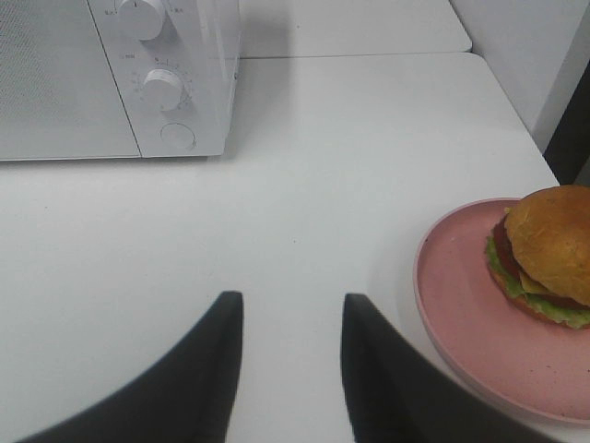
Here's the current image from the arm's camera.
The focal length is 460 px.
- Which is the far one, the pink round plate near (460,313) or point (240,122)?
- Point (240,122).
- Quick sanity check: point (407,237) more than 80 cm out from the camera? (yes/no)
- No.
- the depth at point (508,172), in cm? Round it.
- About 46 cm.
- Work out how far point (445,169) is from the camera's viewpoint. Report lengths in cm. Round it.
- About 46 cm.
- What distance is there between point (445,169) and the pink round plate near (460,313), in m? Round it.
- About 0.16 m.
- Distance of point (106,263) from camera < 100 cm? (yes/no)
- Yes.
